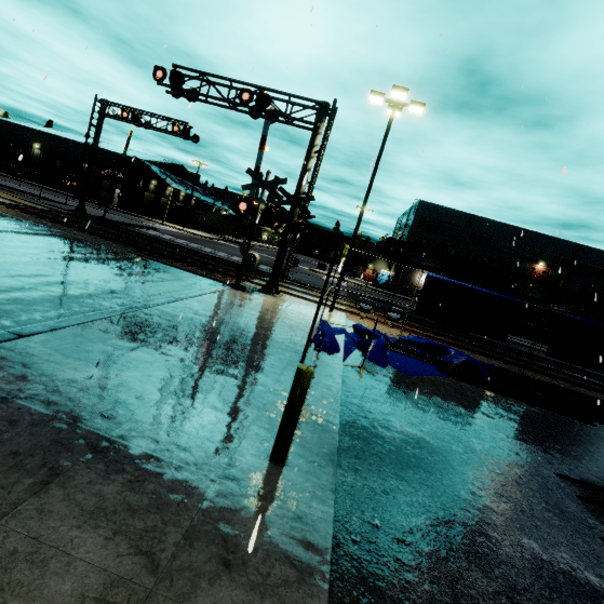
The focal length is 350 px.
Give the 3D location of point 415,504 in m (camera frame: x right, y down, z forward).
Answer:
(1.44, 2.56, 4.53)

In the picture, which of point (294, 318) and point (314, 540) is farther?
point (294, 318)

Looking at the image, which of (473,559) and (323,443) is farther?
(323,443)

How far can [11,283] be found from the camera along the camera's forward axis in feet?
26.9

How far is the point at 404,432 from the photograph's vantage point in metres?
6.46

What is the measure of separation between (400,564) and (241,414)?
259 centimetres

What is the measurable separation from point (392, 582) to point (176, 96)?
19.7m

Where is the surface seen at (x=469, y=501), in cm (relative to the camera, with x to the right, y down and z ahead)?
(232, 276, 494)

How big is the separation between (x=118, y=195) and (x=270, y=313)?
5309 centimetres

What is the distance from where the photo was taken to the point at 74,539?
2.65 metres

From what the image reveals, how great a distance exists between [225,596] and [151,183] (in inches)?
2416

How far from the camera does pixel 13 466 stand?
310 cm

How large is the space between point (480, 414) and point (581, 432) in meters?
3.64

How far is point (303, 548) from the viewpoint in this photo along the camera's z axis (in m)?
3.19

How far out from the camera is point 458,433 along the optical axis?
23.5 ft

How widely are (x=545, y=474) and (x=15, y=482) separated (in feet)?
25.9

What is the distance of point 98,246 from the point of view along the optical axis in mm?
16450

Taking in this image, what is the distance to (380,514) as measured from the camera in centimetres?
414

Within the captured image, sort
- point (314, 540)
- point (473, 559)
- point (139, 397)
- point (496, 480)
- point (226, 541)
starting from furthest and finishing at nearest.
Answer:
point (496, 480)
point (139, 397)
point (473, 559)
point (314, 540)
point (226, 541)

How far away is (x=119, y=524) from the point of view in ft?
9.44

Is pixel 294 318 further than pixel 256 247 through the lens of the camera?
No

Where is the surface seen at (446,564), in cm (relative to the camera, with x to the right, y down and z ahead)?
(150, 271, 372)

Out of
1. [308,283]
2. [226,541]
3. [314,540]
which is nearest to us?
[226,541]
